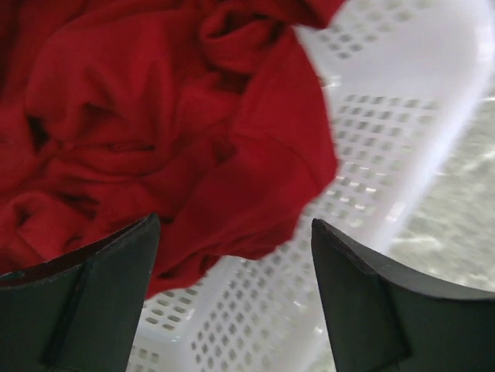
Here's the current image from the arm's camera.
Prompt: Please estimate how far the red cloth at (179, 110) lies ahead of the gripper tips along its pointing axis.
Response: Approx. 58 millimeters

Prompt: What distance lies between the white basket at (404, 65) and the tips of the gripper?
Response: Approx. 154 millimeters

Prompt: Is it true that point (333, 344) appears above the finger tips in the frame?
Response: No

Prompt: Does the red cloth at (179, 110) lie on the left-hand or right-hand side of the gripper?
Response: Left

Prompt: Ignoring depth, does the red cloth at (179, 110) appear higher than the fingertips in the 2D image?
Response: Yes

